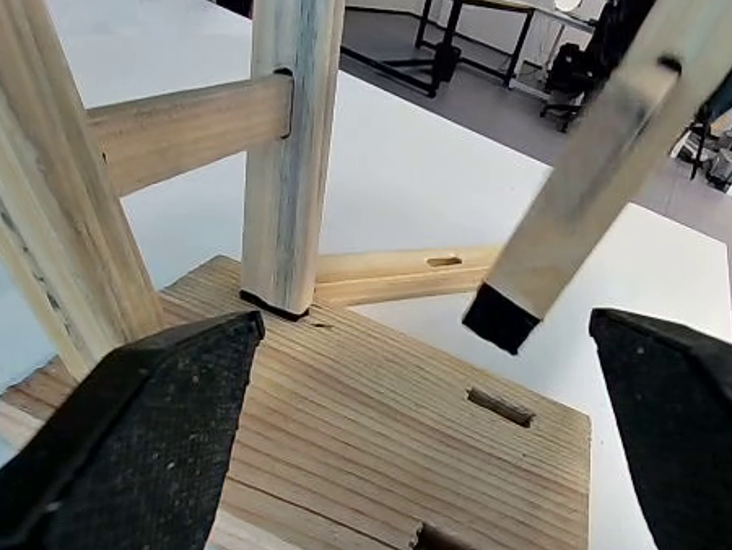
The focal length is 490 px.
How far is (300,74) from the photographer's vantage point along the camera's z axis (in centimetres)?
22.2

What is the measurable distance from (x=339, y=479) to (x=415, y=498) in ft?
0.109

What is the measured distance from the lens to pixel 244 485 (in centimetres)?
19.3

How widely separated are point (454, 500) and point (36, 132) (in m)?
0.191

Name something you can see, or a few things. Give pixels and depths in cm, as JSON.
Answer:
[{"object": "loose leg", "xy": [407, 267], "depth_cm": 35.6}]

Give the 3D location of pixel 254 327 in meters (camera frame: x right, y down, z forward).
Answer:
(-0.022, 0.010, 0.098)

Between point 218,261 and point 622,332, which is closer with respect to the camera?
point 622,332

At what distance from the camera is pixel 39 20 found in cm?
11.2

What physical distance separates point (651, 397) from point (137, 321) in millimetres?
148

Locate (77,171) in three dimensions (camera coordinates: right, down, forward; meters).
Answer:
(-0.071, -0.025, 0.130)

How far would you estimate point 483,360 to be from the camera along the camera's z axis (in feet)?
1.044

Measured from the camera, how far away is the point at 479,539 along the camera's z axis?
0.193m

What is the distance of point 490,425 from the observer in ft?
0.802

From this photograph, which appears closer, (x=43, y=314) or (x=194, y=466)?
(x=194, y=466)

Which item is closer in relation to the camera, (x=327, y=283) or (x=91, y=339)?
(x=91, y=339)

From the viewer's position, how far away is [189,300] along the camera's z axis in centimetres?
27.1

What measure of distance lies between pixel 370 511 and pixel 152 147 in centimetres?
15.4

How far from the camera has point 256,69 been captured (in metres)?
0.229
